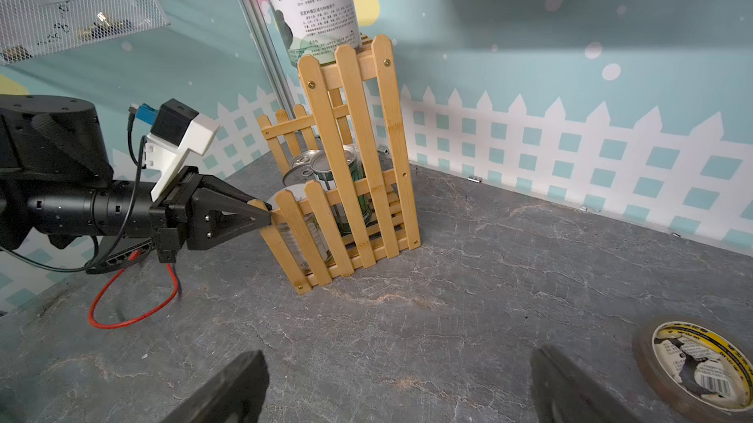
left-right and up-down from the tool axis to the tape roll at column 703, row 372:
right 30 centimeters, down 17 centimeters
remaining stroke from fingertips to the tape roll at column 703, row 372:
13 centimeters
